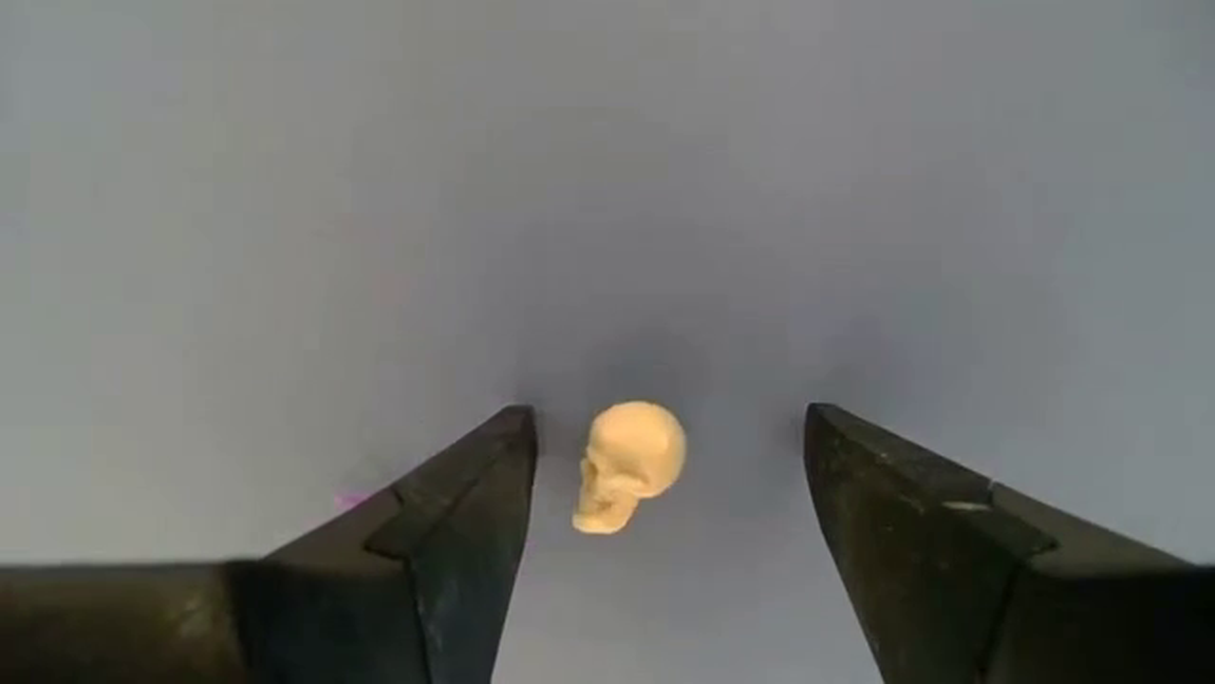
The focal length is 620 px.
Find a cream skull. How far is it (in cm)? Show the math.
Pixel: (638, 443)
Opposite edges: (623, 524), (641, 402)
Size in the image = √((641 - 623)² + (524 - 402)²) = 123 px
Physical size ≈ 2.1 cm
Distance from the camera = focal length · physical size / size in the image = 620 · 2.1 / 123 = 10.6 cm
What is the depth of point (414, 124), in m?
0.095
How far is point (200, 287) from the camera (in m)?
0.100
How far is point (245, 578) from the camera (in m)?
0.035
